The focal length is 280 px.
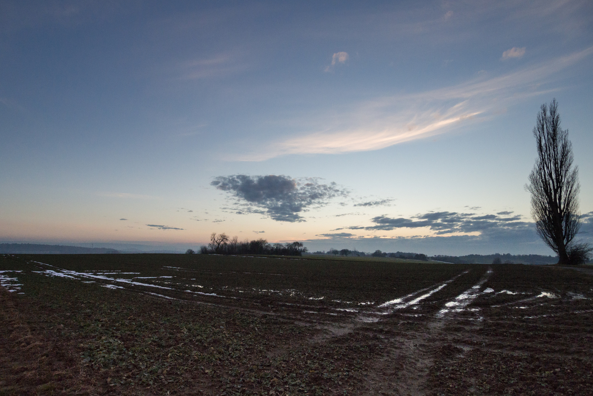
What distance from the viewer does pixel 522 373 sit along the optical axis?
7.11 meters

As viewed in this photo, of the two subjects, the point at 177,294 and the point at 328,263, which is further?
the point at 328,263

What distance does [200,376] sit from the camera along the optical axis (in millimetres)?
6938

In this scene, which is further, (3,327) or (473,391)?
(3,327)

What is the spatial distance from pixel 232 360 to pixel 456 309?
12.3 m

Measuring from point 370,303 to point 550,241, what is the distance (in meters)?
46.7

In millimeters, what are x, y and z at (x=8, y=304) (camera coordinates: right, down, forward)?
(-14703, 5450, 14305)

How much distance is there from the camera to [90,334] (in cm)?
962

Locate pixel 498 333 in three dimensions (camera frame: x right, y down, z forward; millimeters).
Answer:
(7503, 5004, 10391)

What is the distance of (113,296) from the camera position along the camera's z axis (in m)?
17.9

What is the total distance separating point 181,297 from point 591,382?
60.3 ft

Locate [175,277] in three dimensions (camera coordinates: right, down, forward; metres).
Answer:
(-12.85, 8.42, 29.75)

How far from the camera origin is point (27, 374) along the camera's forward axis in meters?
6.51

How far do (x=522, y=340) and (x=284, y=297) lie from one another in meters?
12.2

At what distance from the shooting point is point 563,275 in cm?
2842

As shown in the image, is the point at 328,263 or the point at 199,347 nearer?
the point at 199,347

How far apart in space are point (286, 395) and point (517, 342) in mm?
8223

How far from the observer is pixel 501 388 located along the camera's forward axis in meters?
6.40

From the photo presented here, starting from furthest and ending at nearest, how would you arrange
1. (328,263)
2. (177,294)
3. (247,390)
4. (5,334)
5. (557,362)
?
(328,263)
(177,294)
(5,334)
(557,362)
(247,390)

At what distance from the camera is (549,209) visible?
1770 inches

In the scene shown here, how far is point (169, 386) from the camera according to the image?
20.8 ft

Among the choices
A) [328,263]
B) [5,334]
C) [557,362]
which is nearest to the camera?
[557,362]

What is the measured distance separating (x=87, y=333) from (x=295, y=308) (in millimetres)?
9060
